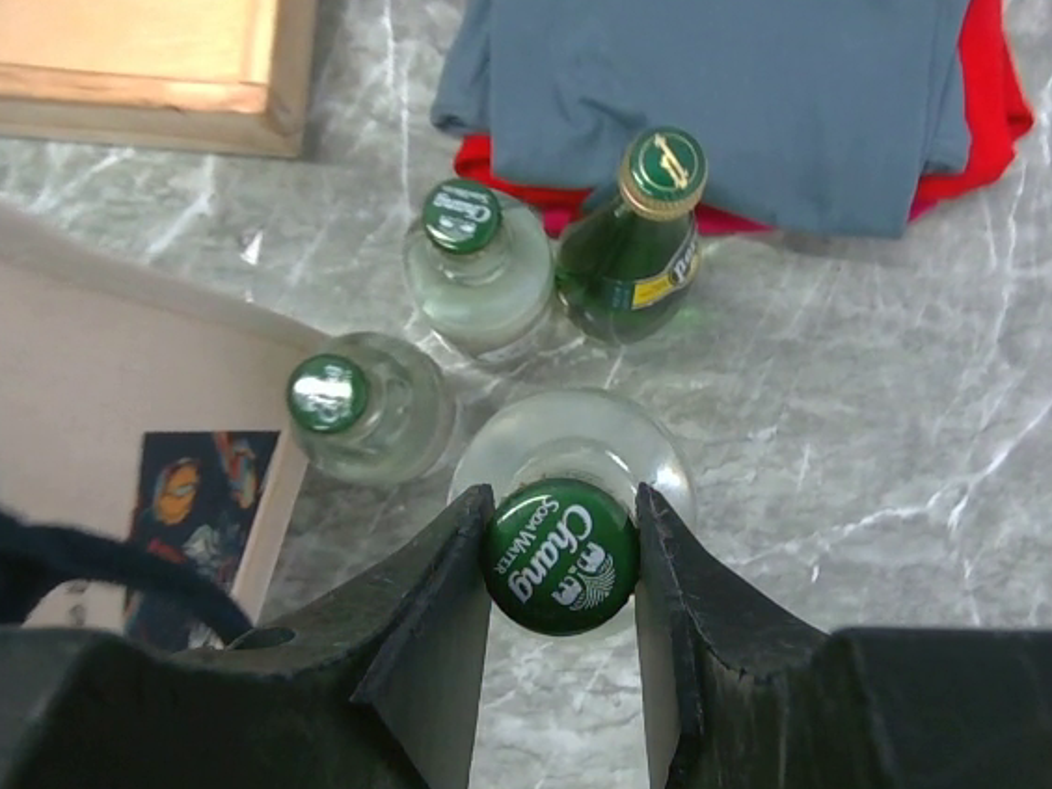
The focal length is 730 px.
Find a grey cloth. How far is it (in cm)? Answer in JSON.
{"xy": [818, 82], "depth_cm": 38.4}
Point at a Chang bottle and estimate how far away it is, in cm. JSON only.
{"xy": [626, 261], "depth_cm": 28.7}
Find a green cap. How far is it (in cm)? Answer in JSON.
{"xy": [548, 521], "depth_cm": 12.1}
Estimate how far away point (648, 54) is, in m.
0.37
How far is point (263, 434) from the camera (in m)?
0.35
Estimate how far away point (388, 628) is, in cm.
8.0
